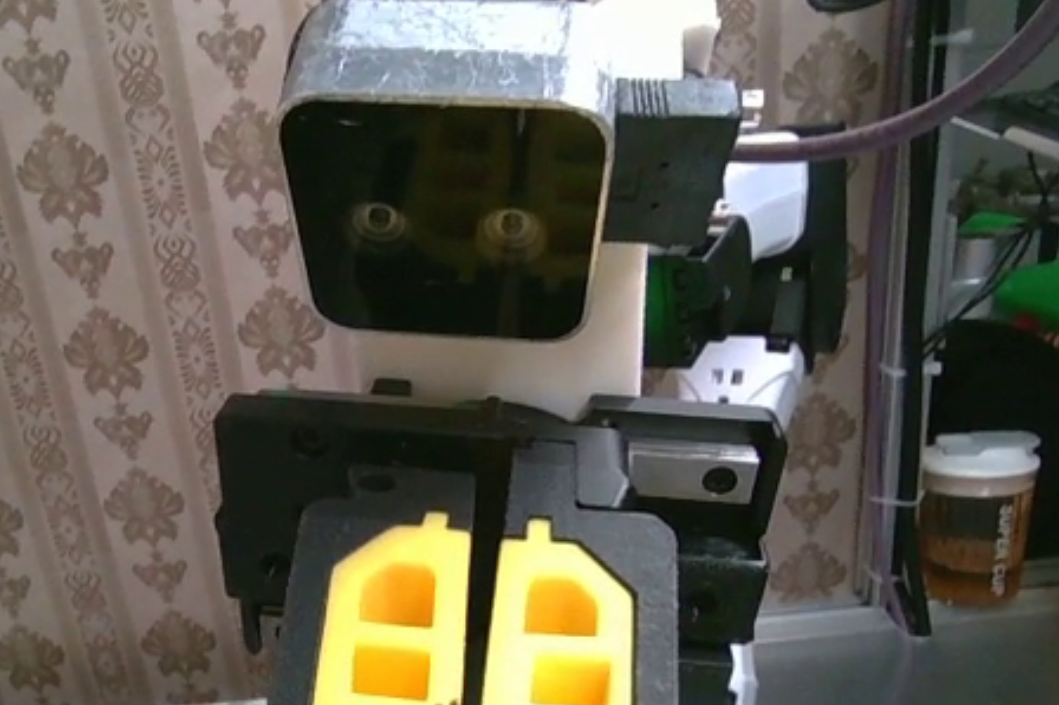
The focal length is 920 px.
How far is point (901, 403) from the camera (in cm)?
71.6
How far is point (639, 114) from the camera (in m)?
0.113
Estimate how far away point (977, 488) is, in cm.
73.3
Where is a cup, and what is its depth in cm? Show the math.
Location: (979, 474)
Opposite edges: (973, 605), (982, 435)
Span in pixels = sqrt((982 - 973)^2 + (605 - 435)^2) = 170 px
Real span ≈ 14.3 cm
Depth = focal length * real span / span in pixels = 920 * 14.3 / 170 = 77.4 cm
